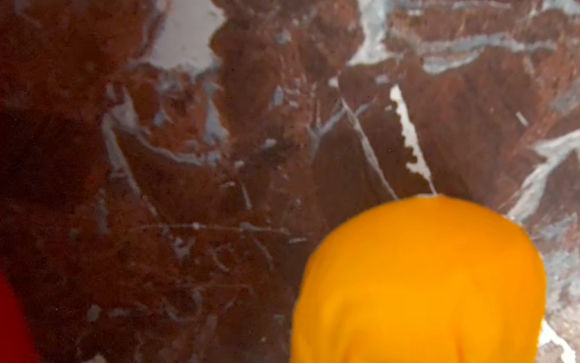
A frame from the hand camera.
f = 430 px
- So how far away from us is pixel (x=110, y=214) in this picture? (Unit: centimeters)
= 11.2
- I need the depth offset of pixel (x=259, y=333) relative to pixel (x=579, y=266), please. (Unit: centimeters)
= 2.2
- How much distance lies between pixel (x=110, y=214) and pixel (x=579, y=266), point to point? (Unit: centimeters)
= 10.8
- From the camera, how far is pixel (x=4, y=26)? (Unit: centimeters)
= 11.3
